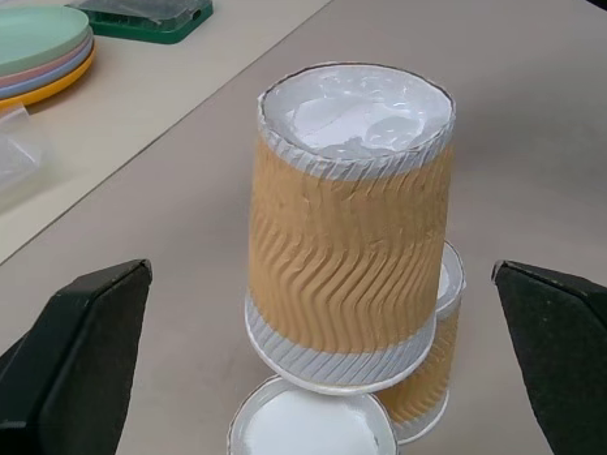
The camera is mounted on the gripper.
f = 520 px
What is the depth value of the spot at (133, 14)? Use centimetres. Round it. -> 56 centimetres
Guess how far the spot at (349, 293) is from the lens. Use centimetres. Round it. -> 14 centimetres
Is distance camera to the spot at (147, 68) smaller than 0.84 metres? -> Yes
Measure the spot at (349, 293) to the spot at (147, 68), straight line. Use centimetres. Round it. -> 45 centimetres
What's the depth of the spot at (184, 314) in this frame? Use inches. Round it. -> 11 inches
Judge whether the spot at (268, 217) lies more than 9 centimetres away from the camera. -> Yes
